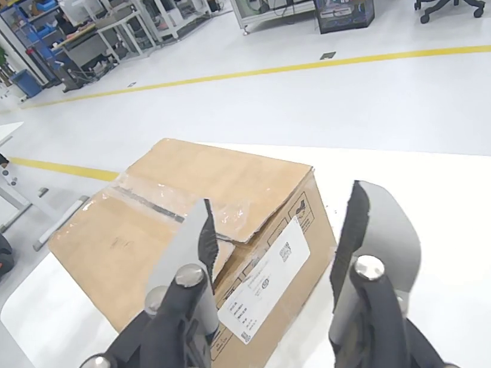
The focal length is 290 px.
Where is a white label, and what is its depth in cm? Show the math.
Position in the image: (267, 278)
Edges: (230, 330), (304, 235)
Span in pixels = sqrt((304 - 230)^2 + (330 - 235)^2) = 120 px
Actual span ≈ 12.9 cm
Depth = focal length * actual span / span in pixels = 290 * 12.9 / 120 = 31.2 cm
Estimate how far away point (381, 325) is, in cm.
7.2
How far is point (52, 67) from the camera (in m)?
4.618
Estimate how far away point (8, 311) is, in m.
0.595
